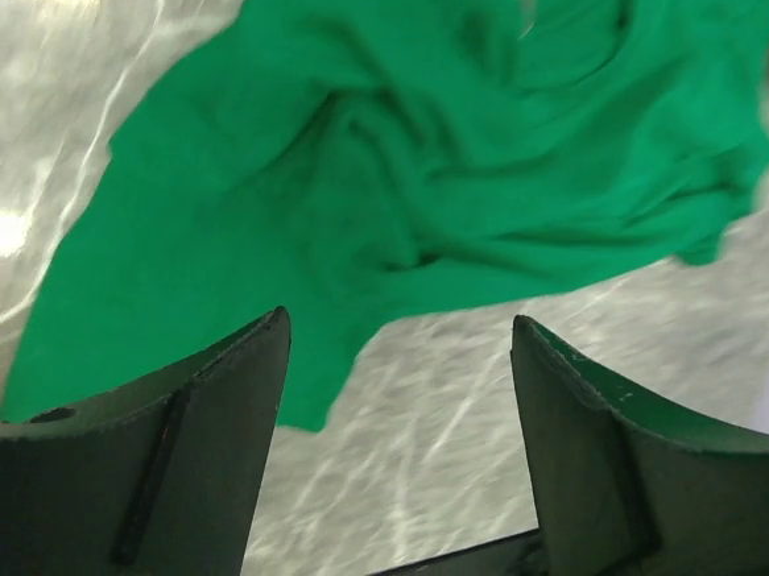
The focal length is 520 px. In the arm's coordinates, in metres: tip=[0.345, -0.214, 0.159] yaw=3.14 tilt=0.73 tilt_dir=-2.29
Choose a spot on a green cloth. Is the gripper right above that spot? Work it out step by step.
Green cloth: pixel (376, 154)
Going straight down, the gripper lands at: (273, 216)
Offset right in the picture ≈ 0.047 m
Offset up in the picture ≈ 0.031 m
Picture right, in the arm's axes = (cos(yaw), sin(yaw)) = (cos(3.14), sin(3.14)) = (-1.000, 0.002)
Picture up, in the arm's axes = (-sin(yaw), cos(yaw)) = (-0.002, -1.000)
Move = offset right × picture right + offset up × picture up = 0.047 × (-1.000, 0.002) + 0.031 × (-0.002, -1.000) = (-0.047, -0.031) m
Goal = tip + move = (0.345, -0.214) + (-0.047, -0.031) = (0.298, -0.245) m
Length of the move = √((-0.047)² + (-0.031)²) = 0.056 m
Lined up (within 0.02 m)? 0.056 ≥ 0.02, so no
